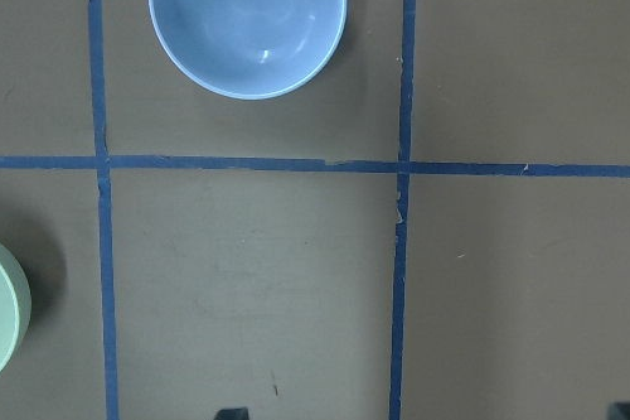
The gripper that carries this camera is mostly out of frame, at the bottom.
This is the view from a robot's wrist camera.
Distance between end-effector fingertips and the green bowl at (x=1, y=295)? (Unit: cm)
43.7 centimetres
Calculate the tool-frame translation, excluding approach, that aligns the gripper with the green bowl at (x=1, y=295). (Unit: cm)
31.5 centimetres to the left and 4.6 centimetres down
